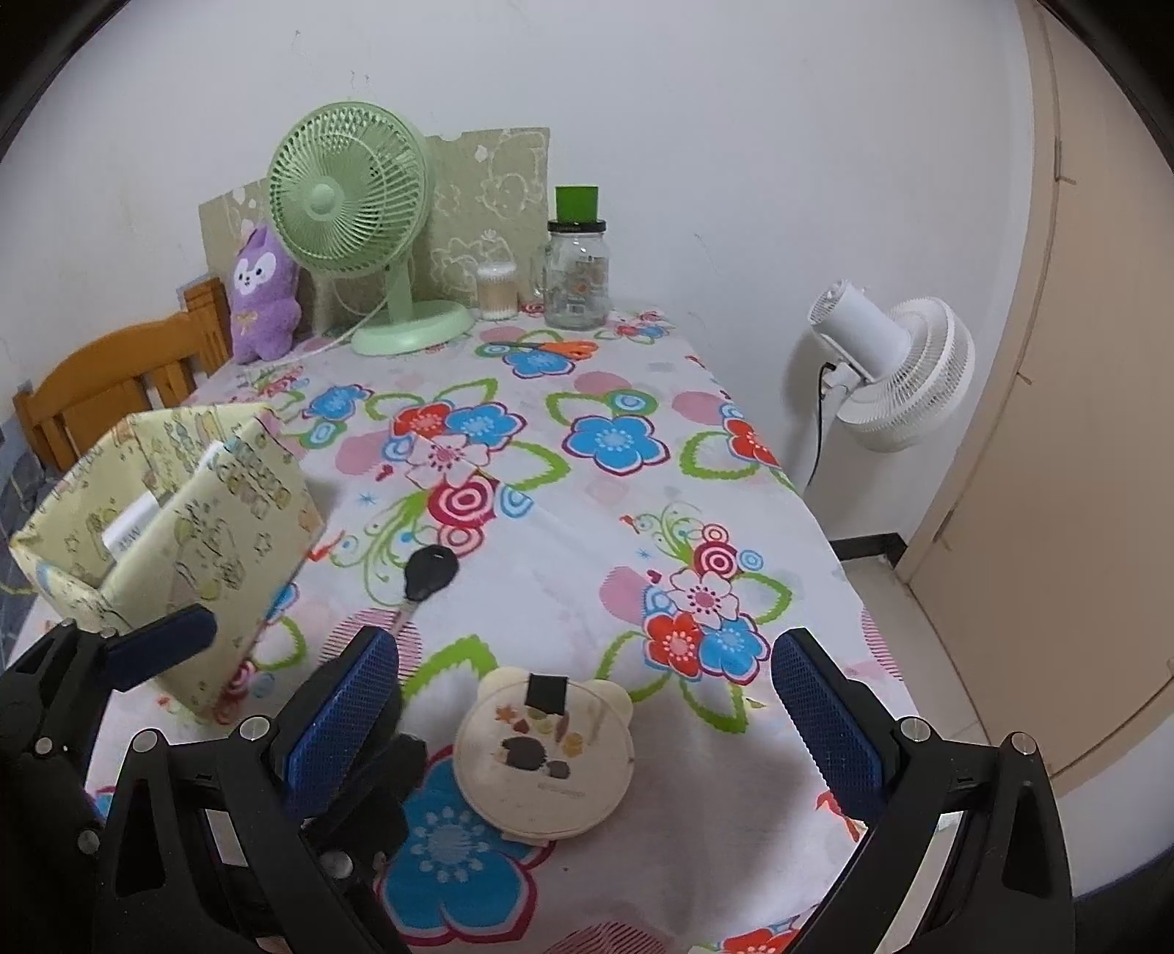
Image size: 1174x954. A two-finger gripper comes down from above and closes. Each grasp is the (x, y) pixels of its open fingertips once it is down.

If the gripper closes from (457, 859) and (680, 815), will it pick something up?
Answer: No

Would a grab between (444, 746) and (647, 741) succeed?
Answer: Yes

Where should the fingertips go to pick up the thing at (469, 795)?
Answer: [[444, 773], [651, 733]]

